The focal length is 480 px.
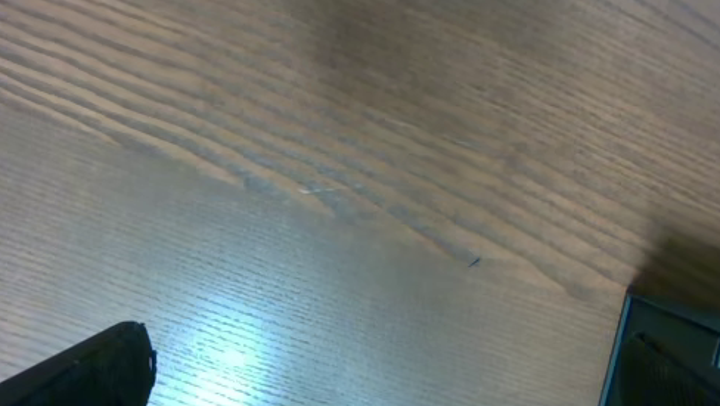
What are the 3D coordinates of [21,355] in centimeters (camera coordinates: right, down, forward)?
(-19.8, 8.9, 29.5)

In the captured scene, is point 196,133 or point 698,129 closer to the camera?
point 196,133

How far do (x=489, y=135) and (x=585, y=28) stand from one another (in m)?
0.10

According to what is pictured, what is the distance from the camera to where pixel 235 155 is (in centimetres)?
29.8

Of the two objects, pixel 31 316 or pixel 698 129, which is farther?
pixel 698 129

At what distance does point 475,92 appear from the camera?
0.30 meters

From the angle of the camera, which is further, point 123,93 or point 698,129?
point 698,129

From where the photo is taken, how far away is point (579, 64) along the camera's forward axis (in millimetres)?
309

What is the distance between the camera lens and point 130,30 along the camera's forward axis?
290 millimetres

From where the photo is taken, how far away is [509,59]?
30.6cm

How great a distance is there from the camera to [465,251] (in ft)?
1.02

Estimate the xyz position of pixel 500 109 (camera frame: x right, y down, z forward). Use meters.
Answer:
(0.093, -0.061, 0.307)

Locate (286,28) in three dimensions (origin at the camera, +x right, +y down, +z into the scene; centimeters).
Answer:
(-4.5, -10.8, 29.6)

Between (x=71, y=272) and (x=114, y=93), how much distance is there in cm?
10.9

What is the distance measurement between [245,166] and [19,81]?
13.8 centimetres

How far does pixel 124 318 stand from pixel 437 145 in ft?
0.72

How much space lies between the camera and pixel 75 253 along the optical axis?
0.967 ft

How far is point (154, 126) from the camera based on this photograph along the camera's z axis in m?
0.29

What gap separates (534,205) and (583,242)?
43 millimetres

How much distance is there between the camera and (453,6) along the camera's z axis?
0.30m

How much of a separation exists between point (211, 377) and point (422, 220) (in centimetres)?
16.2
